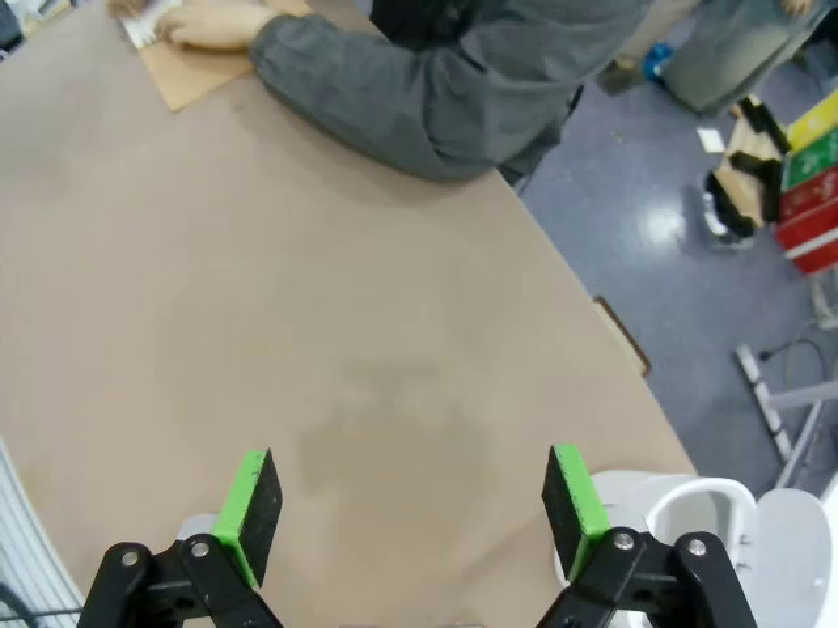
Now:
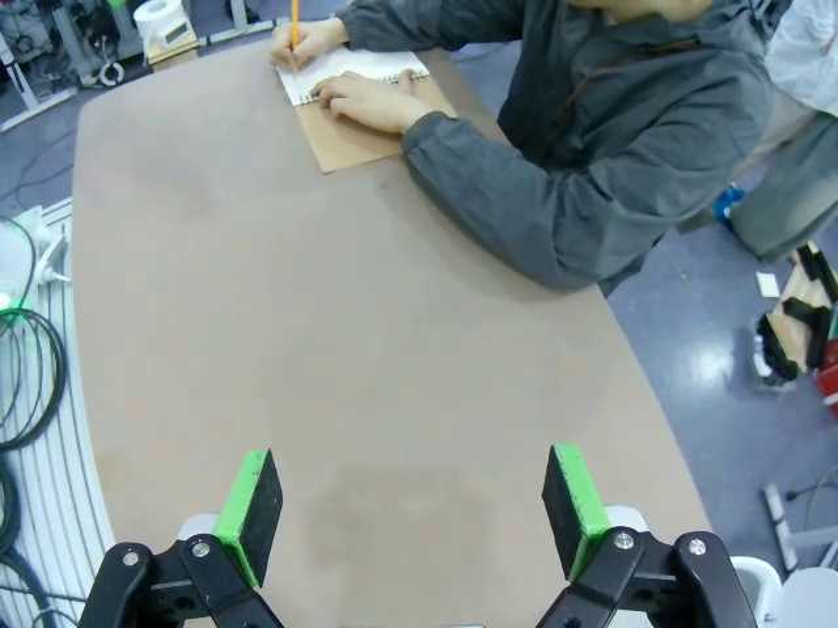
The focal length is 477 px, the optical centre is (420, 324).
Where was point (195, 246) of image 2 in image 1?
[59, 229]
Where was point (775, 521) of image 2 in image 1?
[752, 383]
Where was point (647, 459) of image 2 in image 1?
[583, 361]
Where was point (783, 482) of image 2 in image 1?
[755, 341]
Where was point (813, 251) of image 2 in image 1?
[755, 104]
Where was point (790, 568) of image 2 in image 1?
[774, 429]
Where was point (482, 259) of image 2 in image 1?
[357, 165]
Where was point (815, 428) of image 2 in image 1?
[780, 283]
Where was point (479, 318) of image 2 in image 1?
[362, 233]
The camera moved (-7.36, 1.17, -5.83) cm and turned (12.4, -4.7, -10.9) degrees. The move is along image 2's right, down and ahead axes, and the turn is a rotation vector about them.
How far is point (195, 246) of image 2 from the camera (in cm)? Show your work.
In image 1: (59, 229)
Lens distortion: too large to triangulate
Depth: about 50.2 cm
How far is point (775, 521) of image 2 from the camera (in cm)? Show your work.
In image 1: (752, 383)
Lens distortion: too large to triangulate
Depth: about 128.6 cm
